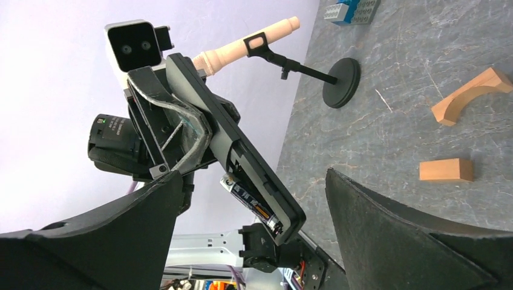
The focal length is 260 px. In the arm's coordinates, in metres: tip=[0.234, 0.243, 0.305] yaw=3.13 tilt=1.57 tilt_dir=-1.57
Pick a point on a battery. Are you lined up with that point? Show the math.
Battery: pixel (232, 184)
Going straight down, the gripper lands at: (252, 175)
Gap right in the picture: about -0.012 m
Gap up in the picture: about -0.001 m
Picture right, in the arm's axes = (cos(yaw), sin(yaw)) = (cos(3.13), sin(3.13)) = (-1.000, 0.012)
Picture up, in the arm's axes = (-sin(yaw), cos(yaw)) = (-0.012, -1.000)
Move = gap right * picture right + gap up * picture up = -0.012 * (-1.000, 0.012) + (-0.001) * (-0.012, -1.000) = (0.012, 0.001) m
Goal = tip + move = (0.234, 0.243) + (0.012, 0.001) = (0.246, 0.244) m
Distance to move = sqrt(0.012^2 + 0.001^2) = 0.012 m
Lined up (within 0.02 m)? 0.012 < 0.02, so yes
